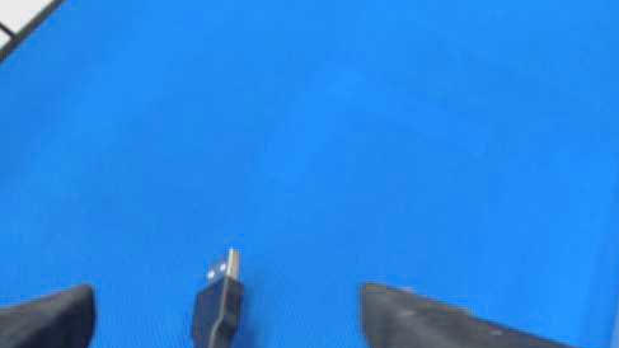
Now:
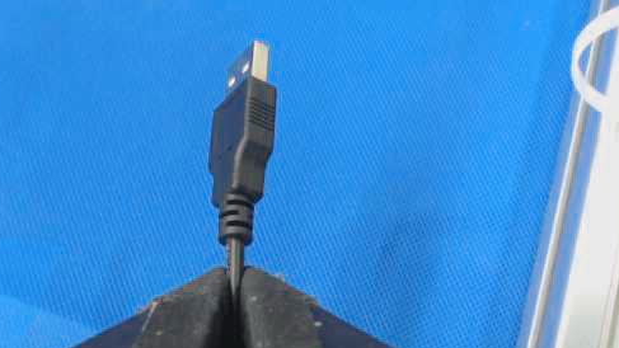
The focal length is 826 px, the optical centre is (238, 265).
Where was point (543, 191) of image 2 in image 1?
out of view
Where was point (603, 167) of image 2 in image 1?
out of view
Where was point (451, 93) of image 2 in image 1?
out of view
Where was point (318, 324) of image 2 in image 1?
on the gripper
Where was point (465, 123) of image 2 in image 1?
out of view
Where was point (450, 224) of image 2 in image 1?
out of view
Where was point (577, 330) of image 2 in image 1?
out of view
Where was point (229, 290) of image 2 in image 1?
on the gripper
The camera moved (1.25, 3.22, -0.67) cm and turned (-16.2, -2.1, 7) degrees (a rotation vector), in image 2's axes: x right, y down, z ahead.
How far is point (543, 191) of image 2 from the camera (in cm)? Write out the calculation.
In image 1: out of view, so can't triangulate
Depth ≈ 24.0 cm
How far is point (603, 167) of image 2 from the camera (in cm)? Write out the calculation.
In image 1: out of view, so can't triangulate
Depth ≈ 21.3 cm
